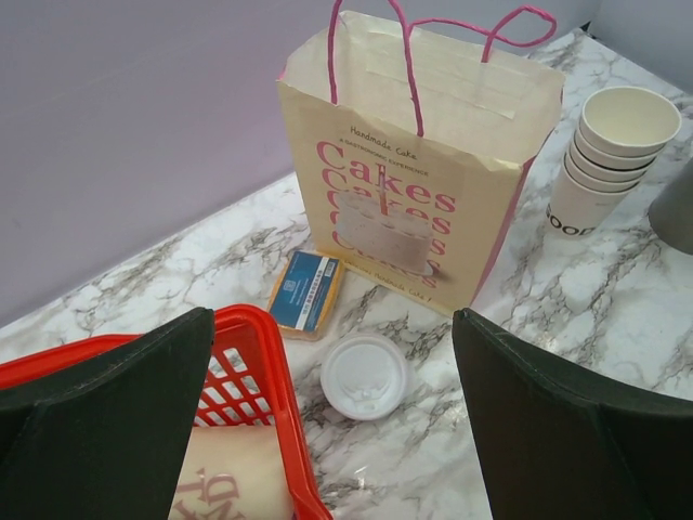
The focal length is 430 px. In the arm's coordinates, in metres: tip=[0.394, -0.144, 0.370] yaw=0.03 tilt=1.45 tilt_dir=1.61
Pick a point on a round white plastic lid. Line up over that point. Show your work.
Round white plastic lid: at (364, 374)
Where the gripper would land: (371, 465)
Error right in the picture ≈ -0.003 m
Error up in the picture ≈ 0.084 m
Picture right, in the arm's axes = (cos(yaw), sin(yaw)) = (cos(0.03), sin(0.03)) = (1.000, 0.030)
Picture up, in the arm's axes = (-sin(yaw), cos(yaw)) = (-0.030, 1.000)
Move = error right * picture right + error up * picture up = -0.003 * (1.000, 0.030) + 0.084 * (-0.030, 1.000) = (-0.006, 0.084) m
Goal = tip + move = (0.394, -0.144) + (-0.006, 0.084) = (0.388, -0.060) m
Length of the move = sqrt((-0.006)^2 + 0.084^2) = 0.084 m
Lined up before the move (within 0.02 m)? 0.084 >= 0.02, so no
